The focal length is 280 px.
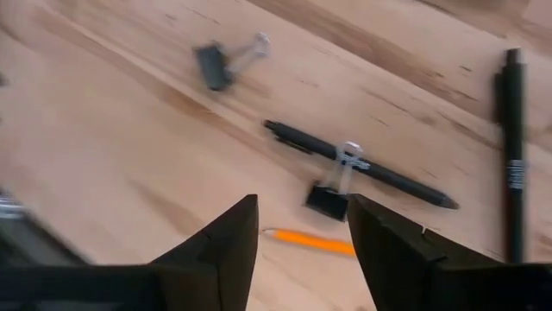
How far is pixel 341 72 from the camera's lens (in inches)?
7.53

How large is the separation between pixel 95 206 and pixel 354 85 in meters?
0.279

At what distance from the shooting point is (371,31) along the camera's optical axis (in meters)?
0.181

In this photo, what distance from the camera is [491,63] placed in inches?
6.49

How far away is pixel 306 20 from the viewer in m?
0.191

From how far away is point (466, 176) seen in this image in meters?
0.181

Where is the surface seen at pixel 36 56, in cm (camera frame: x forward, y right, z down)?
(27.3, -24.1, -9.8)

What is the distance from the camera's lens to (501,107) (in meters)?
0.166

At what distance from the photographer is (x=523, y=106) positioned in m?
0.162

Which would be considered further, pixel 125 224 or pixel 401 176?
pixel 125 224

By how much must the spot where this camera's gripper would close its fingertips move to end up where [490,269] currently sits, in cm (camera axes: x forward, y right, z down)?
(-6.5, 2.2, -0.1)

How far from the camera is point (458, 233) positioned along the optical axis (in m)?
0.189

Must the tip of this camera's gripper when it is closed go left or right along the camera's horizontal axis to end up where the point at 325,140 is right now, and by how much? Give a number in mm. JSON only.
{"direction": "right", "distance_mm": 21}

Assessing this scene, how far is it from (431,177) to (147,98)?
0.765 ft

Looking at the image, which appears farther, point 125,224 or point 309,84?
point 125,224

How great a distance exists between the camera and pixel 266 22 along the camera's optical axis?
0.655 ft

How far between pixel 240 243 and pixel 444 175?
162mm

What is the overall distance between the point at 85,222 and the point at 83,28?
19.3 cm

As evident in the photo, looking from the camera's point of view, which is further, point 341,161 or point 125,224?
point 125,224

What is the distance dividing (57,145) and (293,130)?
0.255 meters

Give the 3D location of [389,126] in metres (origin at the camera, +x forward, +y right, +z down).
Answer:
(0.189, 0.073, -0.020)

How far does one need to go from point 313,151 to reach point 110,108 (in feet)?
0.633

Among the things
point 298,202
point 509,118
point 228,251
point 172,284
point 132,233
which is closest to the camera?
point 172,284

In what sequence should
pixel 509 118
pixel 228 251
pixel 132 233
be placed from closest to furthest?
pixel 228 251 → pixel 509 118 → pixel 132 233

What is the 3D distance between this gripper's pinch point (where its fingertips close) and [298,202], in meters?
0.111

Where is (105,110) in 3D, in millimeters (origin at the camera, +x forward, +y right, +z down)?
(260, -164, -43)

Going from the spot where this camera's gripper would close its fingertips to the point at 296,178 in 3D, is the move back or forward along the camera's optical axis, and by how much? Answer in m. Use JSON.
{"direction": "forward", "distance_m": 0.107}
